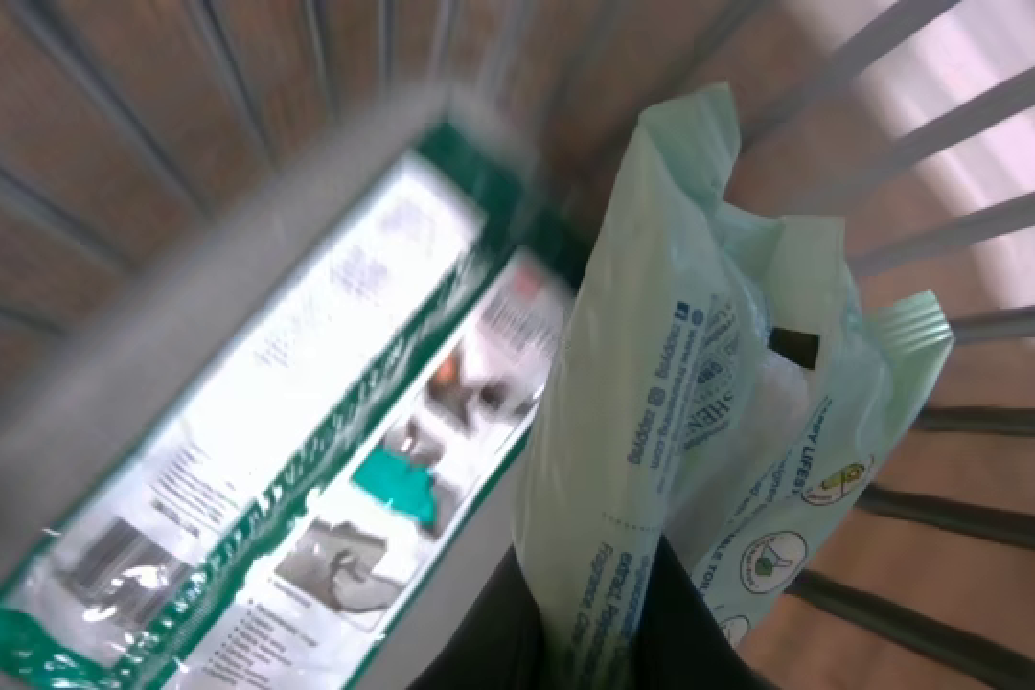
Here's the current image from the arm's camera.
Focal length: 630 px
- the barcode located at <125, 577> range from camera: 24.8 cm.
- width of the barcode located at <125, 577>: 3.7 cm.
